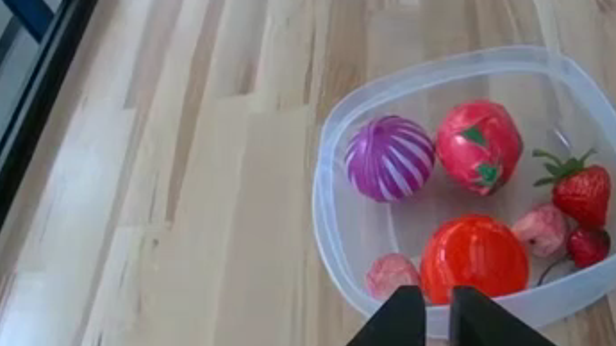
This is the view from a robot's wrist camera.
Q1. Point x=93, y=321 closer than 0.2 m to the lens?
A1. no

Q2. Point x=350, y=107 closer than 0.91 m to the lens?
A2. yes

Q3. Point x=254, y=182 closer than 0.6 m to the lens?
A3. yes

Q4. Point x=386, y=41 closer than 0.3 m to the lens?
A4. no

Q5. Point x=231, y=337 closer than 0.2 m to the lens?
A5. no

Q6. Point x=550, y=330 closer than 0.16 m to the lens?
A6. no

